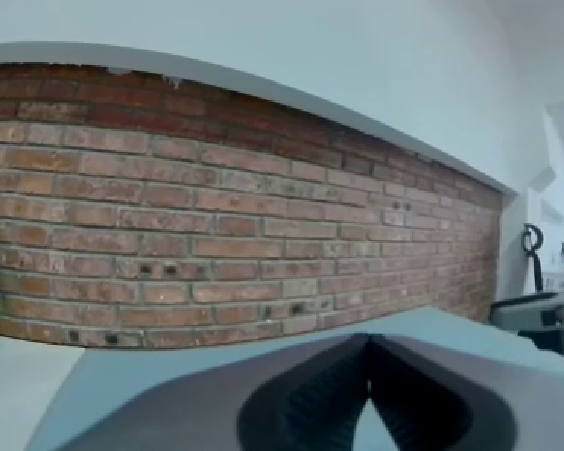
- Given the spot at pixel x=354, y=403 and the spot at pixel x=207, y=140, return the one closer to the camera.
Options: the spot at pixel x=354, y=403 | the spot at pixel x=207, y=140
- the spot at pixel x=354, y=403
- Could you tell me how far apart the spot at pixel x=394, y=172 and the spot at pixel x=354, y=403 really are?
Options: 132.1 centimeters | 53.9 centimeters | 84.4 centimeters
- 84.4 centimeters
- How far into the scene is the spot at pixel x=394, y=172, counting from the camera?
Options: 168.4 centimeters | 78.2 centimeters | 362.8 centimeters
- 78.2 centimeters
- depth of the spot at pixel x=465, y=44
Options: 75.7 centimeters | 361.4 centimeters | 165.4 centimeters
- 75.7 centimeters
- How much farther away does the spot at pixel x=549, y=143 sit than the spot at pixel x=265, y=217?
Options: 42.9 centimeters | 68.8 centimeters | 26.8 centimeters | 16.7 centimeters
- 16.7 centimeters
- How far into the scene is the spot at pixel x=499, y=128, counting from the camera?
Options: 86.5 centimeters | 180.5 centimeters
- 86.5 centimeters
- How far is the spot at pixel x=499, y=128 from the spot at pixel x=549, y=143?
Options: 53.8 centimeters | 80.3 centimeters
- 53.8 centimeters
